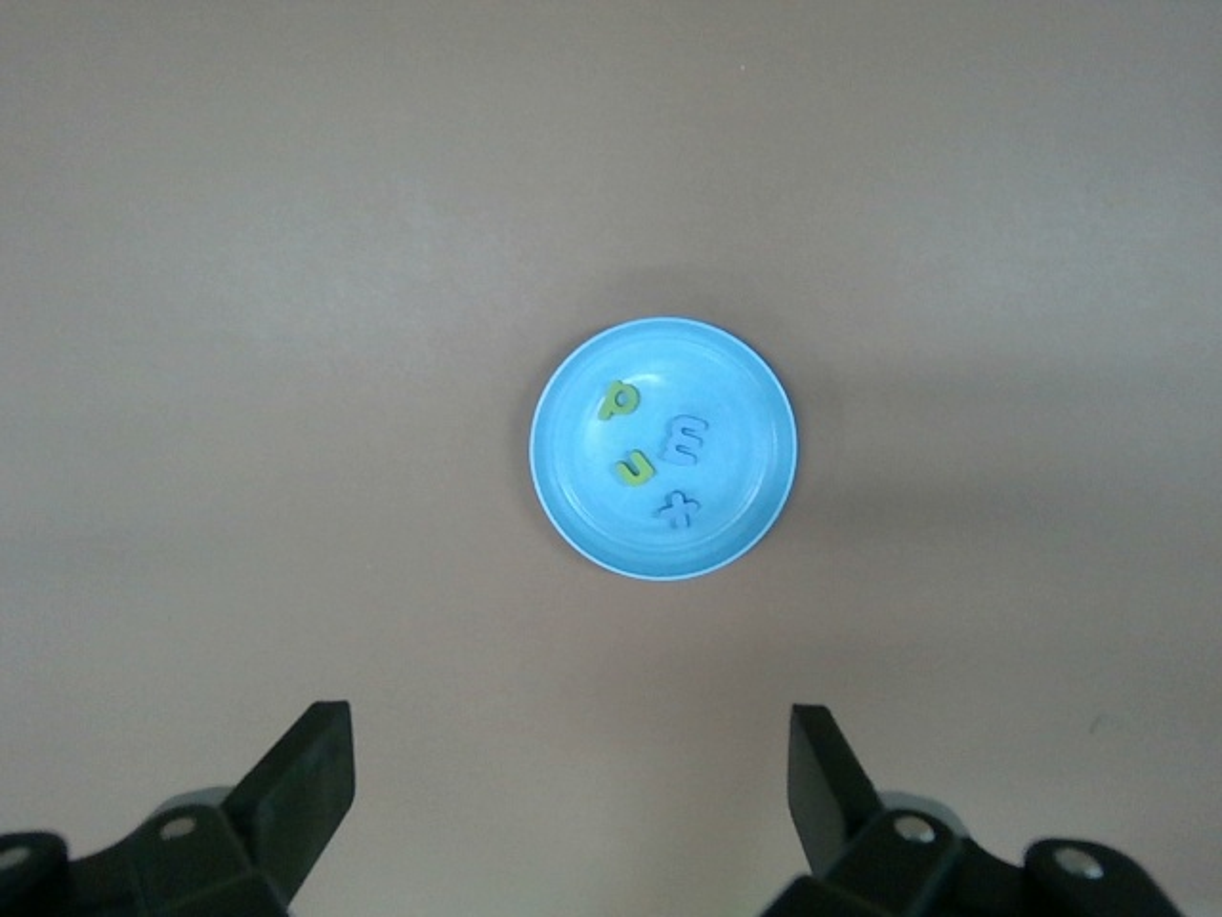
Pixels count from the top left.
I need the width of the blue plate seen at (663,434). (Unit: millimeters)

Roughly 200 mm.

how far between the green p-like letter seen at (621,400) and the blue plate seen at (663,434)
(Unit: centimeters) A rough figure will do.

Roughly 4 cm.

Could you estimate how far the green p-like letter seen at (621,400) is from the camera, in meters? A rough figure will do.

Roughly 0.57 m.

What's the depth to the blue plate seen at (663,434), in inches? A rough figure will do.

Roughly 23 in.

